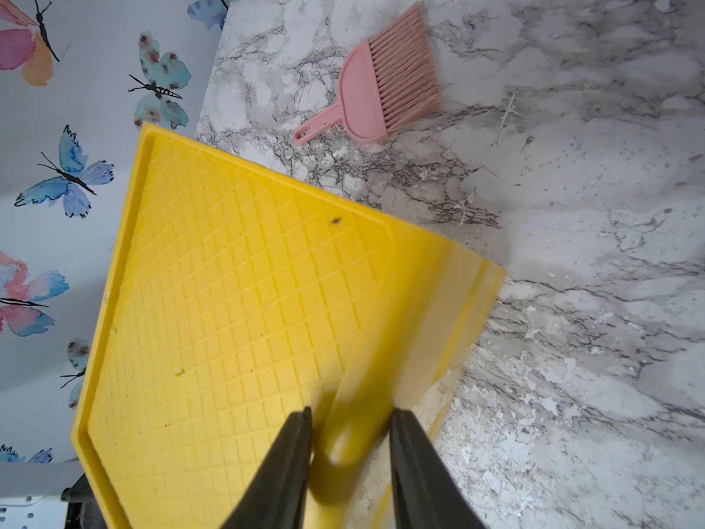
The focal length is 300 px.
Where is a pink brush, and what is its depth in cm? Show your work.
Pixel: (389, 91)
Edge pixels: (297, 143), (430, 53)
Apparent size = sqrt((430 - 297)^2 + (143 - 53)^2) = 161 px
Actual size ≈ 18.5 cm
Distance = focal length * actual size / apparent size = 300 * 18.5 / 161 = 34.5 cm
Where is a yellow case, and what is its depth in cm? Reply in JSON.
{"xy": [280, 300], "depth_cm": 10.9}
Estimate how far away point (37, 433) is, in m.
0.574
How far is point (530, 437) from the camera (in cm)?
24.8
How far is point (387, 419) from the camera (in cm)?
8.7
